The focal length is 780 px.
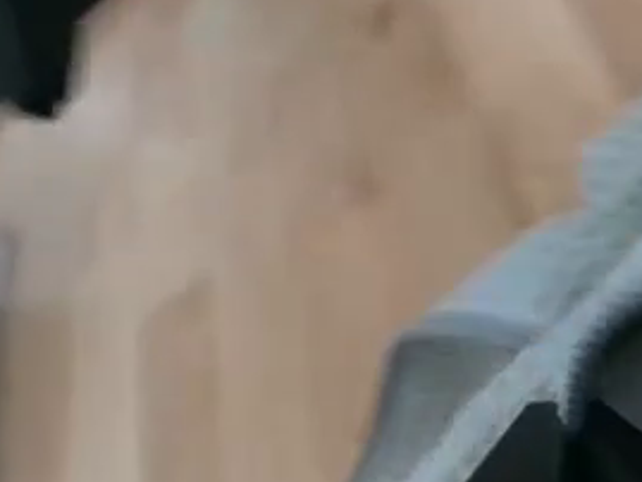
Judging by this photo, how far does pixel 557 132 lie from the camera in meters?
0.250

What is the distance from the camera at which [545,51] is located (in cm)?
27.0

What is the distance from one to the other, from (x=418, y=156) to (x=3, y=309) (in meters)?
0.284

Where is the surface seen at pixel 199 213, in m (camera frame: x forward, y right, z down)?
(0.380, -0.053, -0.012)

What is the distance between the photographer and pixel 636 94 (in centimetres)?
23.5

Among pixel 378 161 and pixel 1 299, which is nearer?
pixel 378 161

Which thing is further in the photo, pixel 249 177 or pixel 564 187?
pixel 249 177

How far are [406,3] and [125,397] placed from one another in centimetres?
20.9

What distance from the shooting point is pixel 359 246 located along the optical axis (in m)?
0.293

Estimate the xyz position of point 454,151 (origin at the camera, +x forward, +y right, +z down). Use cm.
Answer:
(28.0, 4.9, -3.3)

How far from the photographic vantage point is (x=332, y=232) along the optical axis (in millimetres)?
308

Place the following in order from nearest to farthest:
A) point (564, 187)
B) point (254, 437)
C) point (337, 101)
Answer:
point (564, 187)
point (254, 437)
point (337, 101)

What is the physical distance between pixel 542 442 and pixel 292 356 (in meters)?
0.212

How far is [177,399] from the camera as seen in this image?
1.082 feet

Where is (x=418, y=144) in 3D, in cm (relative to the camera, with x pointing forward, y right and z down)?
(29.5, 3.8, -3.6)

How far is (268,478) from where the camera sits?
0.275 meters

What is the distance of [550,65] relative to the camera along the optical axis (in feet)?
0.872

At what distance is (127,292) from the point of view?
39.2cm

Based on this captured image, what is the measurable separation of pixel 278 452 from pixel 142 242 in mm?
160

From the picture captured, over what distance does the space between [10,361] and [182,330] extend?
14.0 cm

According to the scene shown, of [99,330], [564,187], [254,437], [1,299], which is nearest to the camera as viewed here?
[564,187]

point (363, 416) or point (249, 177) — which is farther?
point (249, 177)

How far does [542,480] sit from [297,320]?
0.748 feet
